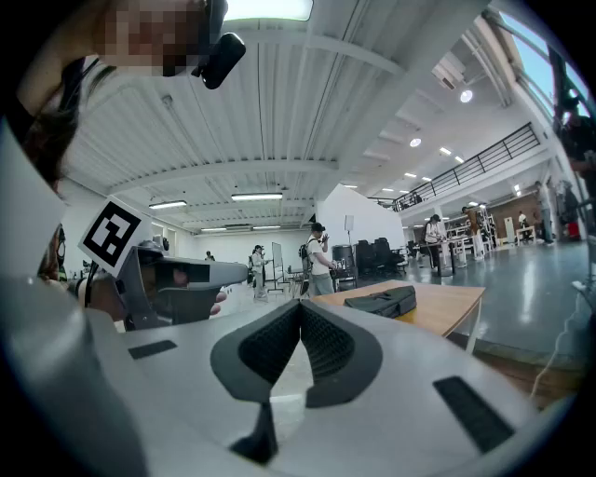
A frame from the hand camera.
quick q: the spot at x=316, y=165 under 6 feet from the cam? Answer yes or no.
no

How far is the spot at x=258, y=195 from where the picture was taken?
10.0 feet from the camera.

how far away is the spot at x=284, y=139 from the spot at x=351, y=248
They're about 11.0 feet apart.

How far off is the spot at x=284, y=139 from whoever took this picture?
I'd say 6.4 feet.

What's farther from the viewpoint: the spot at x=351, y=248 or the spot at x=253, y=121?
My answer is the spot at x=351, y=248.

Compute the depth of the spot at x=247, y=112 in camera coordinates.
That's 4.6 feet.

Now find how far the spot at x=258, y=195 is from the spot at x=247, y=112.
Around 6.0 feet.

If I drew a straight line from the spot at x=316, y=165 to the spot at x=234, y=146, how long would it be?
About 4.9 feet apart.

